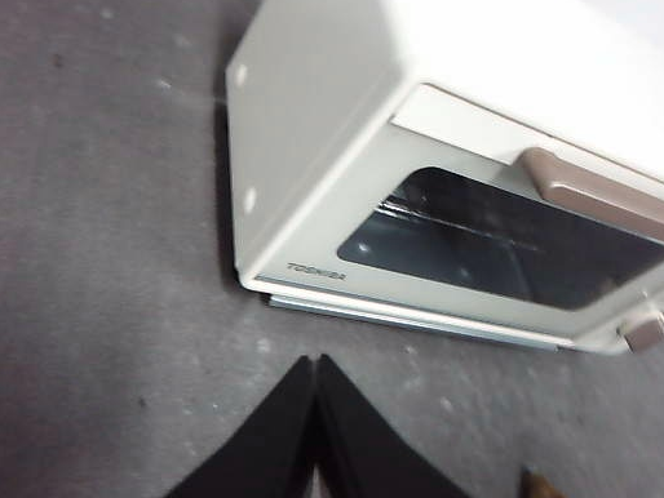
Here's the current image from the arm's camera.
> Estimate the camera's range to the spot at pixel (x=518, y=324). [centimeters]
46.4 centimeters
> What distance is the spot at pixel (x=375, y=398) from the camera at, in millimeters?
398 millimeters
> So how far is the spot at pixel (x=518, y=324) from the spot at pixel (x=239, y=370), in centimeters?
23.0 centimeters
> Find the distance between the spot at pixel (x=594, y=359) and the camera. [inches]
22.2 inches
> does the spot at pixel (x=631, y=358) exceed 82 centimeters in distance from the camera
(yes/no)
no
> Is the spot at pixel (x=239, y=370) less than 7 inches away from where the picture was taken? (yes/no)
no
